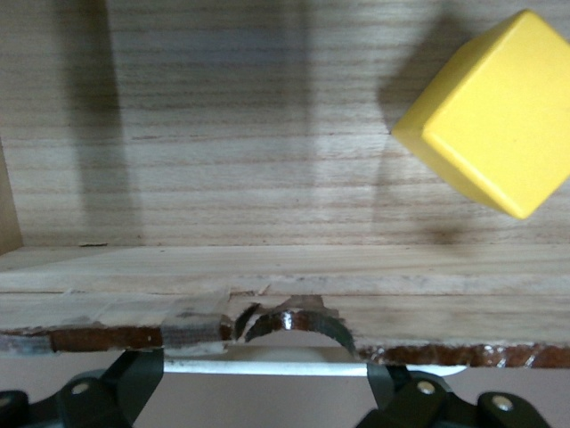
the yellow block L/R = Right.
